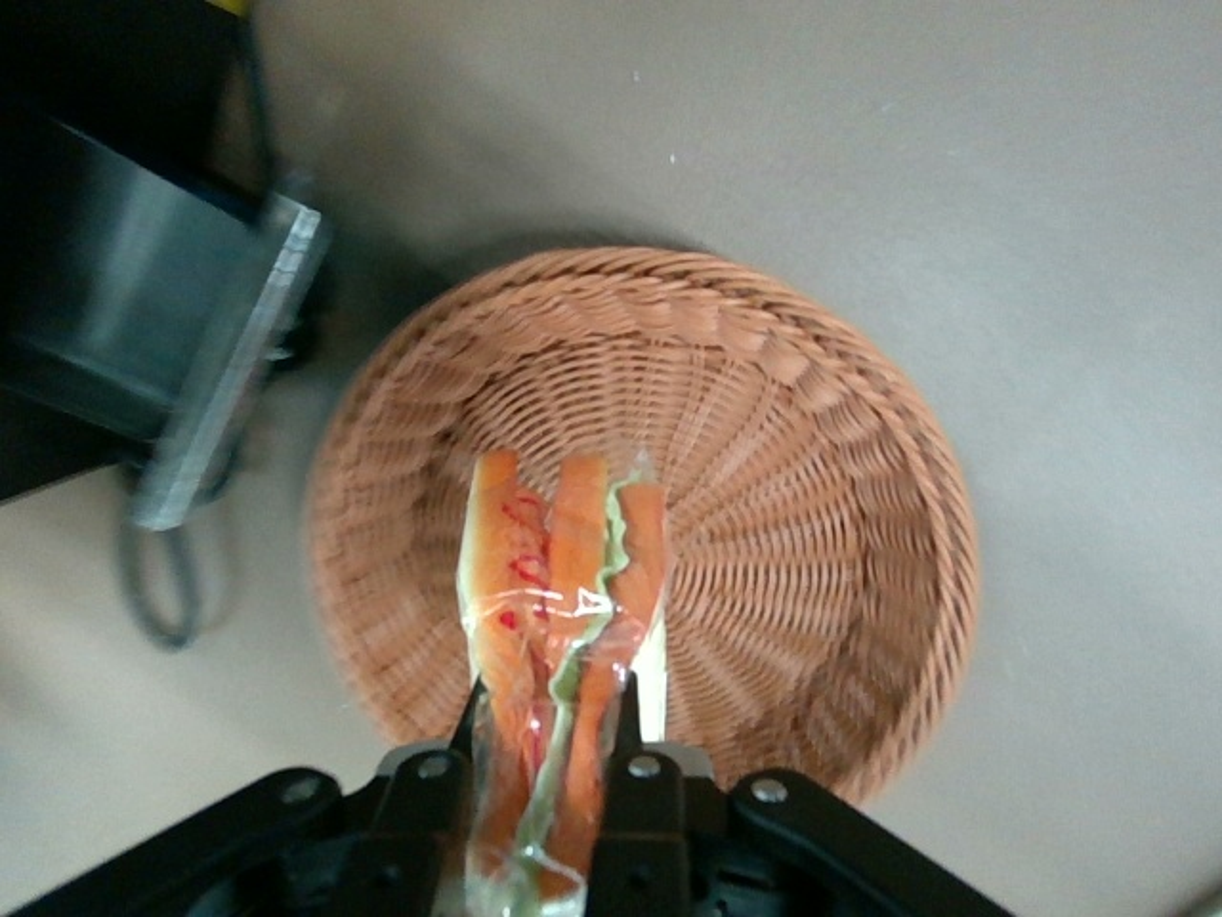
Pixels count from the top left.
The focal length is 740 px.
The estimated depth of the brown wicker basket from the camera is 0.354 metres.
